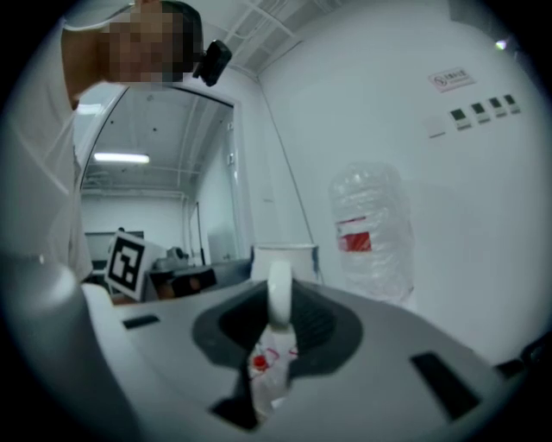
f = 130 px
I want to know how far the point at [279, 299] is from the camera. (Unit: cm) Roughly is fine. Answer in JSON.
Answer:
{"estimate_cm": 9}
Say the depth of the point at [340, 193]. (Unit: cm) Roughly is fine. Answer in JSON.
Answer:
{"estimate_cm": 39}
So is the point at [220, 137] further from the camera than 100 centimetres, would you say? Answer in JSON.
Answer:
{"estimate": true}
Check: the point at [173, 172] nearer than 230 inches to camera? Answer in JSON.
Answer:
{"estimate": true}
